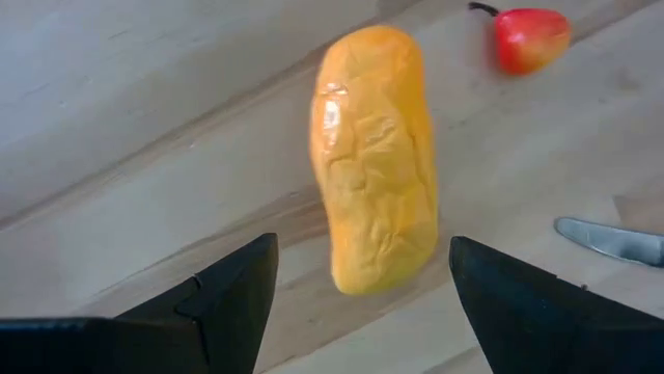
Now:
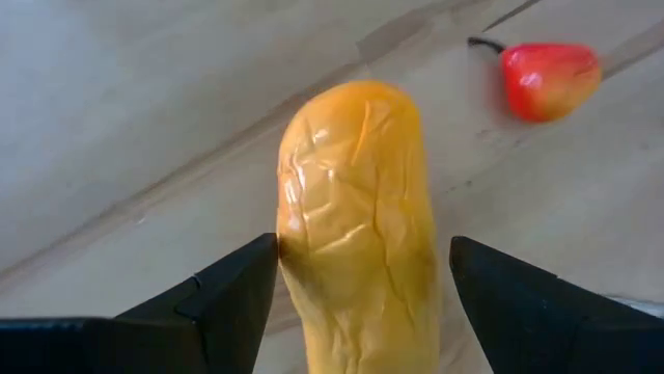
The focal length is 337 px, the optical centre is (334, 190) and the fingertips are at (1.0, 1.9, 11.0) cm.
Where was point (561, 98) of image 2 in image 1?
[540, 54]
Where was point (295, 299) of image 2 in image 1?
[327, 200]
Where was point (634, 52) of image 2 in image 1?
[599, 22]
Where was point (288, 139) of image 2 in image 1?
[333, 66]
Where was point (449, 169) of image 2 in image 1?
[447, 111]
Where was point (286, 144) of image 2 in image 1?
[330, 70]
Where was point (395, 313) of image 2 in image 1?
[420, 195]
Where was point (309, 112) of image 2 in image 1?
[350, 44]
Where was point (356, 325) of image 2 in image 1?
[392, 206]
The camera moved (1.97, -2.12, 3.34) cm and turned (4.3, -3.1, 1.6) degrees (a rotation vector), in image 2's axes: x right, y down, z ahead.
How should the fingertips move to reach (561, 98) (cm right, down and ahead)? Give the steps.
Match in image 1: (540, 54)
Lens distortion: small
Without the rotation = (540, 54) rotated by (-4.3, 3.1, -1.6) degrees = (556, 73)
Parallax in y = 73 - 98 = -25 px
Pixels from centre = 73 - 190 = -117 px
Depth = (focal length · move down - pixels from centre · move ahead) / parallax = (337 · (-2.12) - (-117) · 3.34) / (-25) = (-714.44 - (-390.78)) / (-25) = -323.66 / (-25) = 12.9 cm
Right of the camera = (x - centre x) · depth / focal length = (561 - 334) · 12.9 / 337 = 8.7 cm
Down from the camera = (y - centre y) · depth / focal length = (98 - 190) · 12.9 / 337 = -3.5 cm
From the fingertips = (right, down, depth) - fingertips = (8.7, -3.5, 12.9) - (1.0, 1.9, 11.0) = (7.7, -5.4, 1.9) cm
Would the fingertips close on that exact spot? no
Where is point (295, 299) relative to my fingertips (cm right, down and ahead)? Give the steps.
Match in image 1: (327, 200)
Lens distortion: small
Without the rotation = (327, 200) rotated by (-4.3, 3.1, -1.6) degrees = (346, 225)
Parallax in y = 225 - 299 = -74 px
Pixels from centre = 225 - 190 = 35 px
Depth = (focal length · move down - pixels from centre · move ahead) / parallax = (337 · (-2.12) - 35 · 3.34) / (-74) = (-714.44 - 116.9) / (-74) = -831.34 / (-74) = 11.2 cm
Right of the camera = (x - centre x) · depth / focal length = (295 - 334) · 11.2 / 337 = -1.3 cm
Down from the camera = (y - centre y) · depth / focal length = (299 - 190) · 11.2 / 337 = 3.6 cm
From the fingertips = (right, down, depth) - fingertips = (-1.3, 3.6, 11.2) - (1.0, 1.9, 11.0) = (-2.3, 1.7, 0.2) cm
Would the fingertips close on that exact spot? maybe
